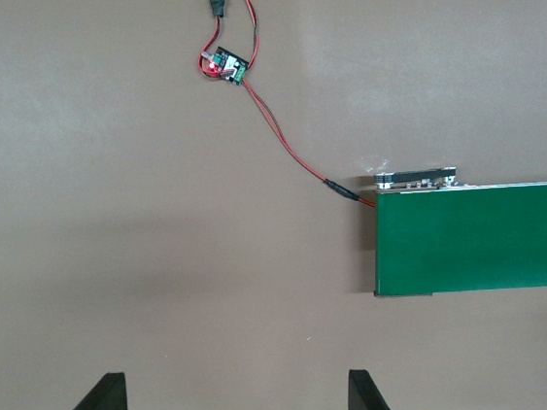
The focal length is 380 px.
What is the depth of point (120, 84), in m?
0.547
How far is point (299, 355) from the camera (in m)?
0.649
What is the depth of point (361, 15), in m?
0.518
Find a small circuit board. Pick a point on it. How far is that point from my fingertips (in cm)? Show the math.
Where the fingertips would meet: pixel (239, 379), depth ≈ 16.4 cm
Small circuit board: pixel (224, 60), depth ≈ 52.8 cm
Forward = object depth − fingertip depth = 52.8 − 16.4 = 36.4 cm
Right of the fingertips ≈ -4.4 cm
Down from the fingertips ≈ -31.1 cm
Distance = √(forward² + right² + down²) = √(36.4² + (-4.4)² + (-31.1)²) = 48.1 cm
